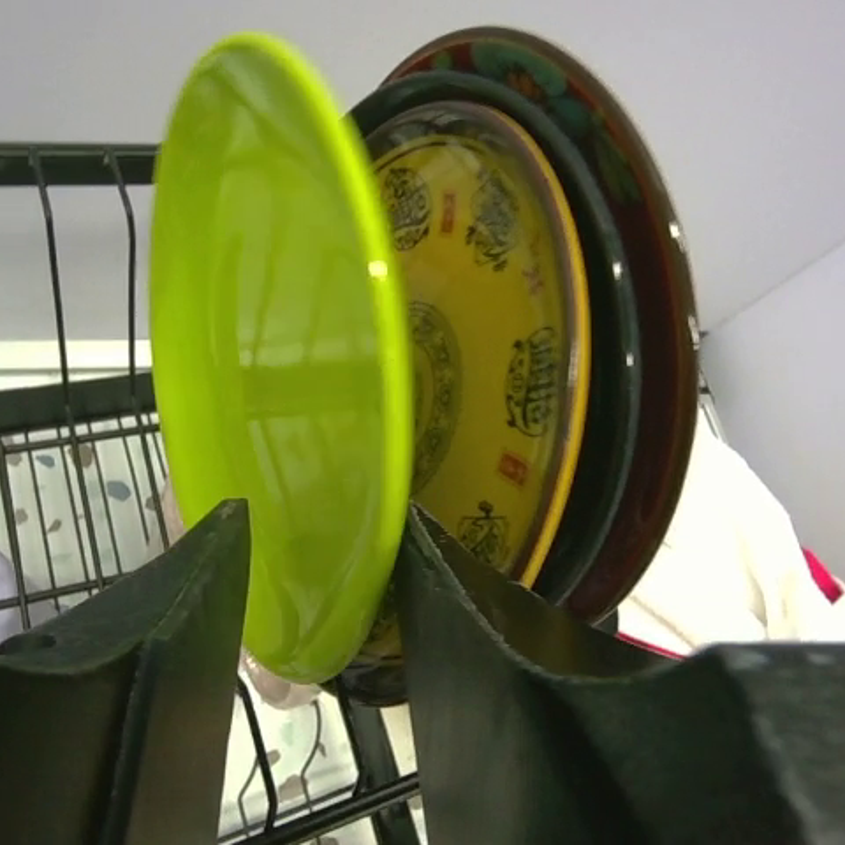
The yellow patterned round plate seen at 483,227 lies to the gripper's right.
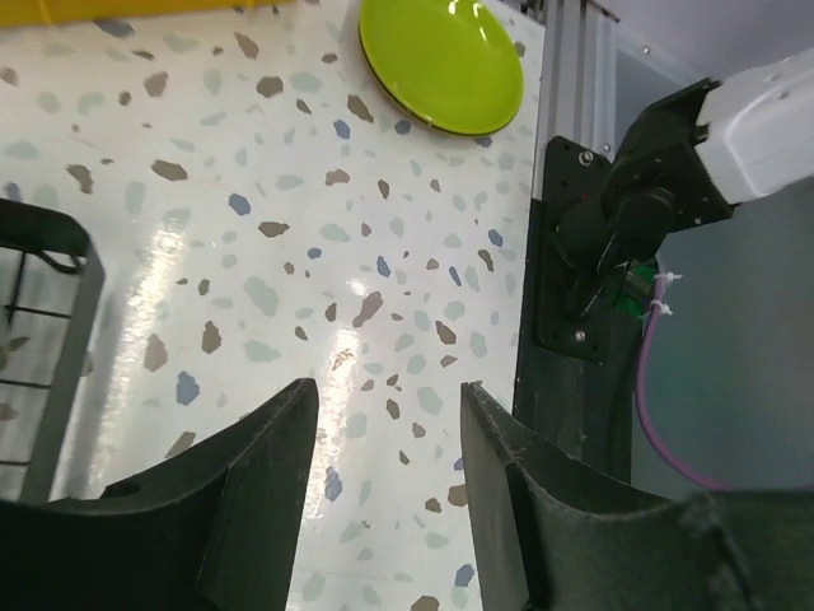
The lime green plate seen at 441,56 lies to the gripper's right.
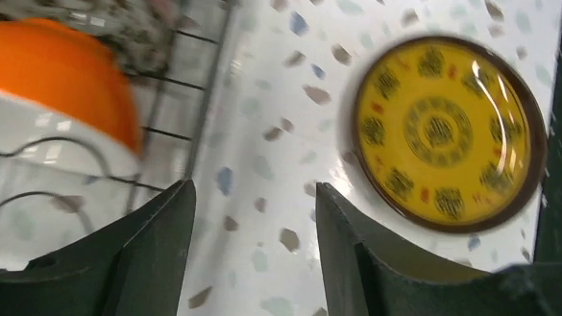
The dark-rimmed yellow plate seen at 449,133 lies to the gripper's right.
